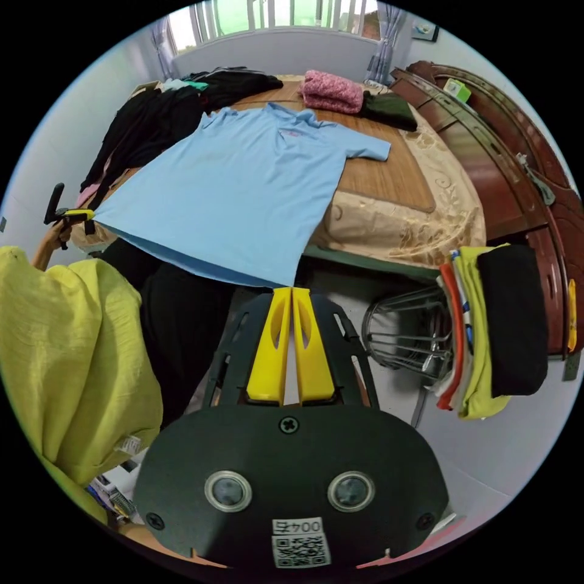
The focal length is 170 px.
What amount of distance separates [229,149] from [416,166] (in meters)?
0.636

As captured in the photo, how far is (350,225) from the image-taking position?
0.388 meters

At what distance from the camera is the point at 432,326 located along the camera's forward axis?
0.388 metres

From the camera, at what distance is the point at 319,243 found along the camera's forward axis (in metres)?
0.465

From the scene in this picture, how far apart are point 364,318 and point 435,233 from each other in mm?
561

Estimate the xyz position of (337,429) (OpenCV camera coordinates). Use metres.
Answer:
(0.014, 0.042, 0.043)

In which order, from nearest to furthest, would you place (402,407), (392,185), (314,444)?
(314,444) → (392,185) → (402,407)

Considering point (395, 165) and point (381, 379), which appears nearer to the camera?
point (395, 165)

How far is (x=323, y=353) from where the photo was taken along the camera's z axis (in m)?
0.074

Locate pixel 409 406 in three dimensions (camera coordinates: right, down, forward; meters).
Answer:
(0.703, 0.672, 0.754)

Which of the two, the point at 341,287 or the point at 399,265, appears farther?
the point at 341,287

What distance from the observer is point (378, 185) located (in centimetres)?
37.3

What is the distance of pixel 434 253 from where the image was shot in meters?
0.357

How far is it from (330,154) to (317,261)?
552mm

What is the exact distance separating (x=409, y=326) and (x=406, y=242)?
0.632 metres

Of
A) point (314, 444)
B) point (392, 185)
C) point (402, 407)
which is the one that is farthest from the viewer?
point (402, 407)

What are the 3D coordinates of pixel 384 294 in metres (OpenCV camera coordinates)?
(0.501, -0.002, 0.859)

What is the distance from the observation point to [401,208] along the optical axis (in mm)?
357

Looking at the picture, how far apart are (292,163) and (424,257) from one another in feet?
1.438

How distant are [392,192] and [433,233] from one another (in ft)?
0.528

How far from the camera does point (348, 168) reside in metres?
0.387

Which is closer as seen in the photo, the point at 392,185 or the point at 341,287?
the point at 392,185

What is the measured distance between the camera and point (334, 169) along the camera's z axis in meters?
0.375
